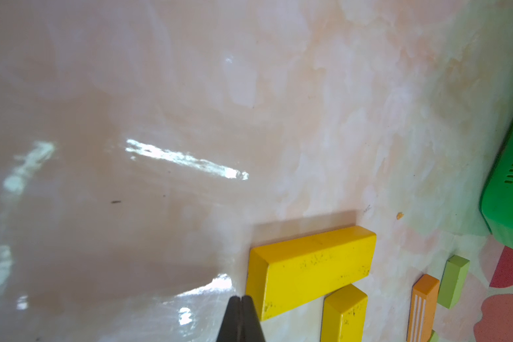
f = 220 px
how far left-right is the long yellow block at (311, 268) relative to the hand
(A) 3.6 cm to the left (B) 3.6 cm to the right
(B)
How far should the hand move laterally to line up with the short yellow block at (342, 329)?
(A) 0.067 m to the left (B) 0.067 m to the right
(B)
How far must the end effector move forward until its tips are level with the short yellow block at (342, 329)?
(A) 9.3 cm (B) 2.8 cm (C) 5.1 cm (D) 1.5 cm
(B)
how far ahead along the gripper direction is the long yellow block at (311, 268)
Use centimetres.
2.1 cm.
